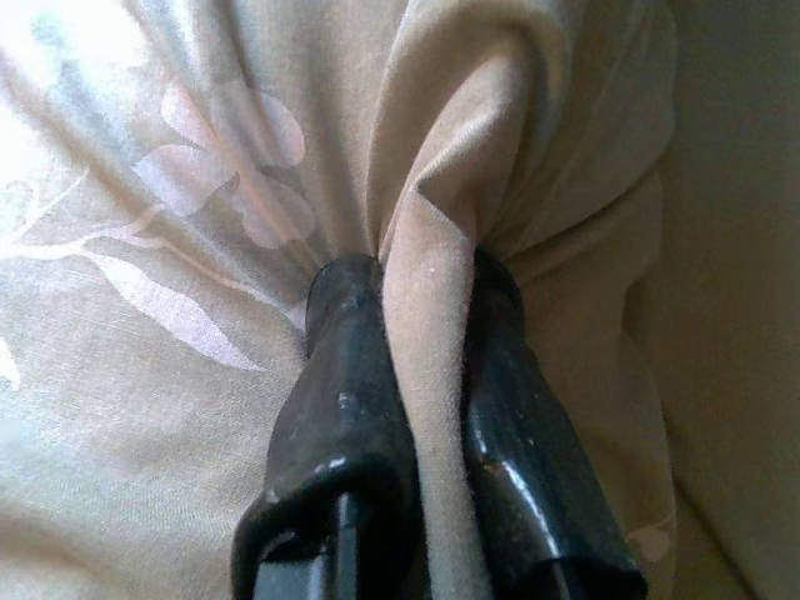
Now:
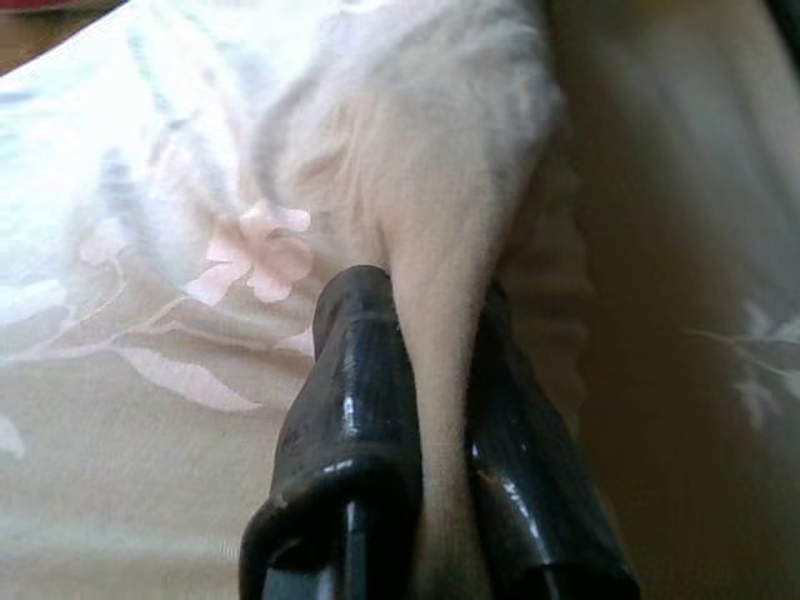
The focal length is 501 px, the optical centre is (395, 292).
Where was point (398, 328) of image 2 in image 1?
moved
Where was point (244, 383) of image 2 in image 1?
moved
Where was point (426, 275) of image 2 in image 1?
moved
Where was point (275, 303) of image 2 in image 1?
moved
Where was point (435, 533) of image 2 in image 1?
moved
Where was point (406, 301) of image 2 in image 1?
moved
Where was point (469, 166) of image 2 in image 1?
moved
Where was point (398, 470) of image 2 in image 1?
on the gripper
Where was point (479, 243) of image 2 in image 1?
moved
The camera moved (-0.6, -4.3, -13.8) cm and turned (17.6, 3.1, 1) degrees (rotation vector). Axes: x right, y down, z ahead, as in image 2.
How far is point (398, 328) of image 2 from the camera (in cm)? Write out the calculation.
Match in image 1: it moved, so can't triangulate
Depth by eye ≈ 6.3 cm
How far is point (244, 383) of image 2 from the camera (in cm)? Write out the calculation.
Match in image 1: it moved, so can't triangulate
Depth by eye ≈ 10.4 cm
